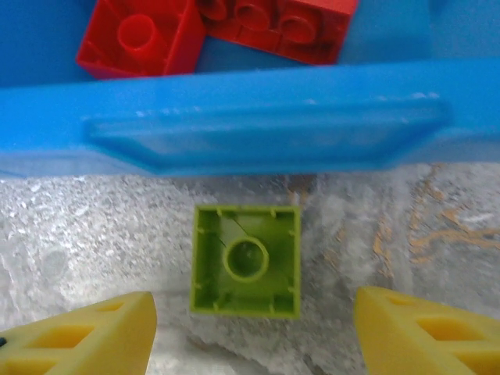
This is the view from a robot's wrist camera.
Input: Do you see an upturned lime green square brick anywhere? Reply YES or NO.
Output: YES
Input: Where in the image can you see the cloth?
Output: cloth not visible
